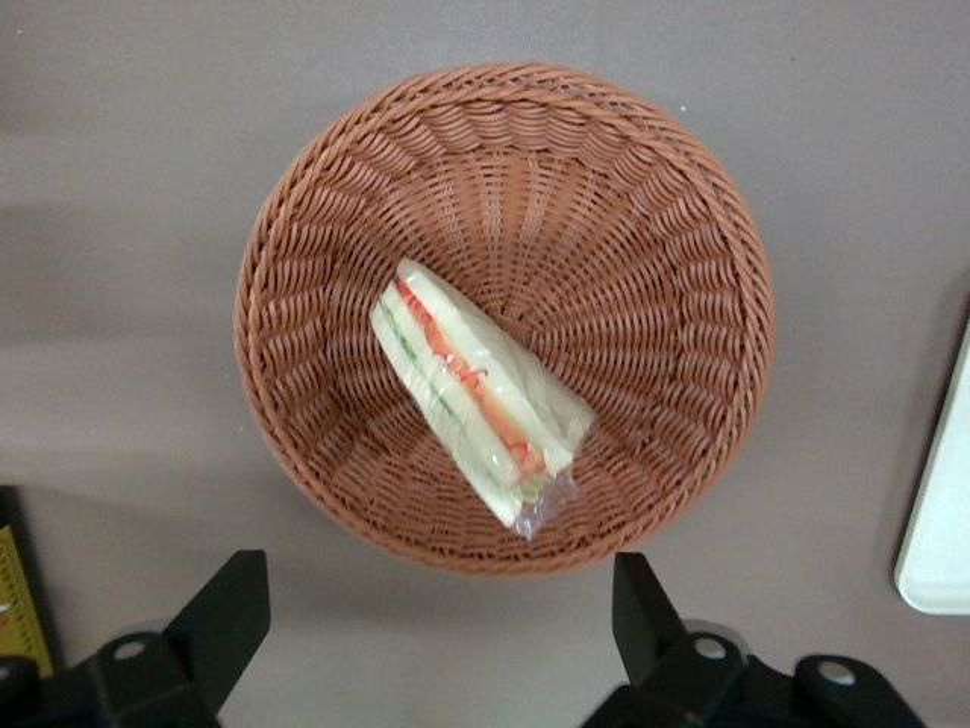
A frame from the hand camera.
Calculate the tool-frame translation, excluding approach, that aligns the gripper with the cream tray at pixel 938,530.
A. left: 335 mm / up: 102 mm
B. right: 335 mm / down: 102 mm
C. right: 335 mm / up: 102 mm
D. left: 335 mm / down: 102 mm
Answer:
B. right: 335 mm / down: 102 mm
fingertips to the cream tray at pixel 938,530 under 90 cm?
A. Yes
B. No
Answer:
A. Yes
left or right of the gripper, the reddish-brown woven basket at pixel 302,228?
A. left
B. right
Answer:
A. left
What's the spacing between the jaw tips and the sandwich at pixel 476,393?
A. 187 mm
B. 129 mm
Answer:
B. 129 mm
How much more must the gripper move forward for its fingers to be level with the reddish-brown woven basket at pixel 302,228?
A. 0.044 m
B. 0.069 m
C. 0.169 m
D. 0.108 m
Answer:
C. 0.169 m
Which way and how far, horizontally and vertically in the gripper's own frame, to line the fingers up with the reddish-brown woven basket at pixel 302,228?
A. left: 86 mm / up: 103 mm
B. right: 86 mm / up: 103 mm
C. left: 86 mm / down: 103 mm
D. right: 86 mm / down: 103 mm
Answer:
A. left: 86 mm / up: 103 mm
